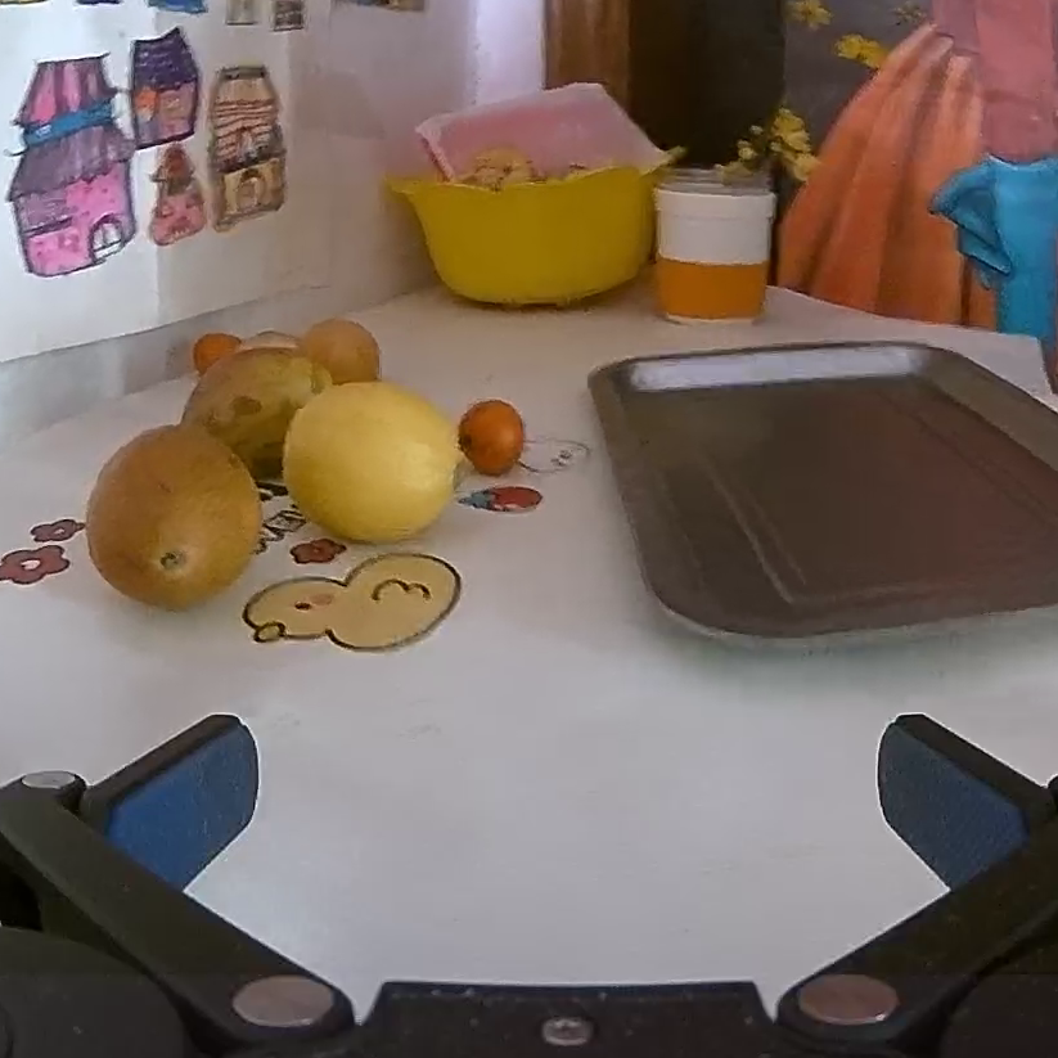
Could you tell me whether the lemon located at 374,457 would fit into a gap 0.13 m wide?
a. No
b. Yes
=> b. Yes
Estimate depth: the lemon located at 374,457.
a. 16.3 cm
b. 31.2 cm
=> b. 31.2 cm
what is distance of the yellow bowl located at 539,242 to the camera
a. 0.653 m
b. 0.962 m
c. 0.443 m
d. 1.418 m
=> a. 0.653 m
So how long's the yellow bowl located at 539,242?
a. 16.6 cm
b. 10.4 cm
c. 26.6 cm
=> a. 16.6 cm
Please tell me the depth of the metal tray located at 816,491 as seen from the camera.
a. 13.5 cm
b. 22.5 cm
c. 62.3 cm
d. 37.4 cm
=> d. 37.4 cm
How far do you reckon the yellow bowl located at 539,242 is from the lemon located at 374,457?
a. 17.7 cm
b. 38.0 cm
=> b. 38.0 cm
